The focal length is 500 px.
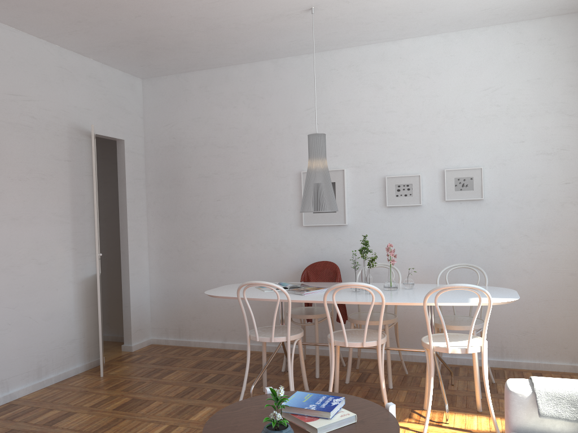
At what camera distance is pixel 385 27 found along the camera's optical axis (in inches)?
166

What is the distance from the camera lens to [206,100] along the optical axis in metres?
5.21

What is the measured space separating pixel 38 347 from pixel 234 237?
6.62 ft

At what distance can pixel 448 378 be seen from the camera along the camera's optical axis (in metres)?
4.03

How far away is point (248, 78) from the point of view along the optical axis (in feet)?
16.5

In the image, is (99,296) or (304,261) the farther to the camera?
(304,261)

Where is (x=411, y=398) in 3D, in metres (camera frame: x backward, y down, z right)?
(-3.62, 1.25, 0.89)

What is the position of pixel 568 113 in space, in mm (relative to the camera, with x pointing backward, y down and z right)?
(-4057, -911, 2263)

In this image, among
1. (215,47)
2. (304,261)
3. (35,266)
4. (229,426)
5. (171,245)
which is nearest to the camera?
(229,426)

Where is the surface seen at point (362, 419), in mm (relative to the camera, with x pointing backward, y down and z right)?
(-1614, 626, 237)

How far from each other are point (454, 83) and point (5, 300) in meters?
4.07

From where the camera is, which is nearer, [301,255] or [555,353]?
[555,353]

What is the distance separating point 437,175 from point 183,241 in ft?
8.79

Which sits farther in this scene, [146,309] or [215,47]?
[146,309]

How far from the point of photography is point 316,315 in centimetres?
419

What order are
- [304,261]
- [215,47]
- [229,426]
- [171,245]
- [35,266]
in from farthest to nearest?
1. [171,245]
2. [304,261]
3. [215,47]
4. [35,266]
5. [229,426]

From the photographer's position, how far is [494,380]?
3876 mm

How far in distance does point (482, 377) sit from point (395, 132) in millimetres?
2214

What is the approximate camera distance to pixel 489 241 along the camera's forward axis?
4285mm

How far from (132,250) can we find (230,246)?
1.05m

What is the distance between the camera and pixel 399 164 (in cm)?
453

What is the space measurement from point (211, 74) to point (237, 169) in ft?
3.38

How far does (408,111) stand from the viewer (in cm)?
450
